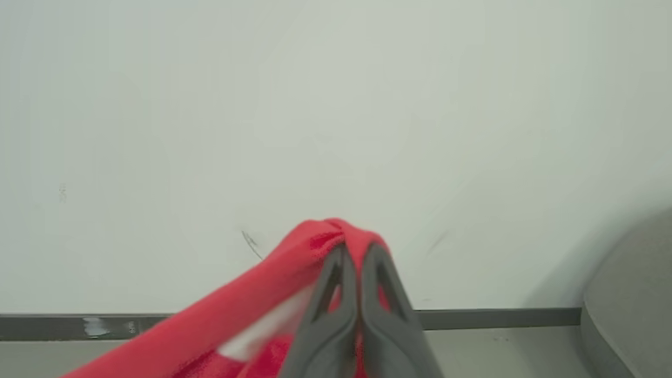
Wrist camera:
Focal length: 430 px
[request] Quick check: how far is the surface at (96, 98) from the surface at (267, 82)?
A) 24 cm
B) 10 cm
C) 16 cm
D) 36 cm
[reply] C
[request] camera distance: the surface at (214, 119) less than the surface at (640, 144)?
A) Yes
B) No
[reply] A
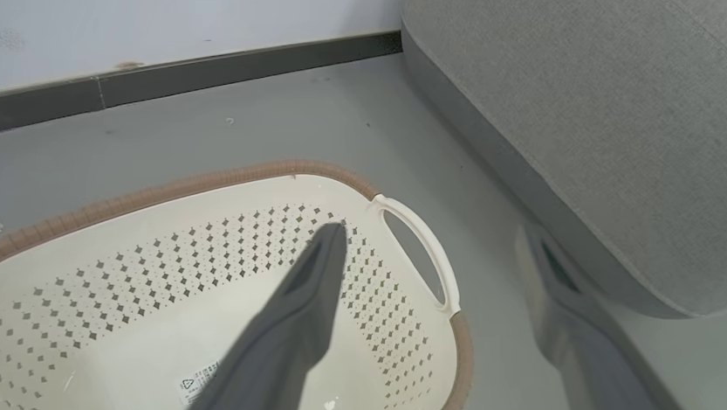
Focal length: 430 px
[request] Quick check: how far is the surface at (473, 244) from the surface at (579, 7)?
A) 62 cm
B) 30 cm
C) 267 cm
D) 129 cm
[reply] B
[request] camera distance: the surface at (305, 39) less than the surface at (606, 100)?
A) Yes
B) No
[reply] B
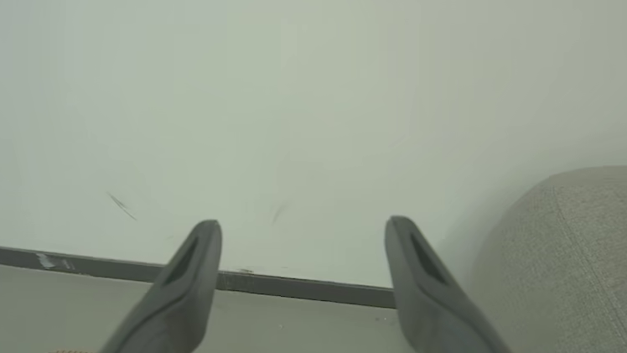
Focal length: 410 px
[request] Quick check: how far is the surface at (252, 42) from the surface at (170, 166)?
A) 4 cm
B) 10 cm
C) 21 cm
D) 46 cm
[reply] C
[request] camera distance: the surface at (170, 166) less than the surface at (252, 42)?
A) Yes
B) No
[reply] B
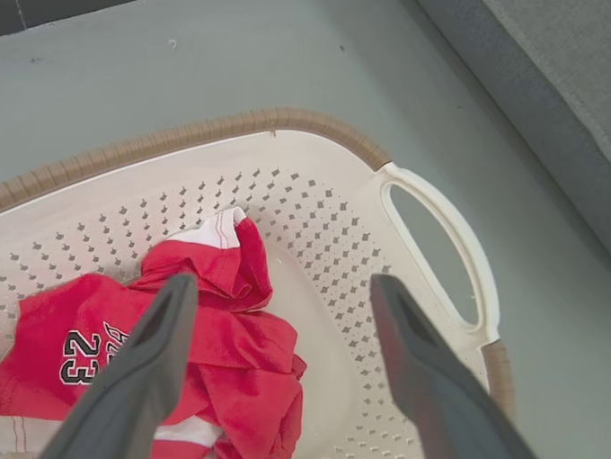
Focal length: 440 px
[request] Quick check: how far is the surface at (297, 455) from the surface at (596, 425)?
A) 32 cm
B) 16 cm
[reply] A
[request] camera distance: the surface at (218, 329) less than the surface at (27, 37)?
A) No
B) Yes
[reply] B
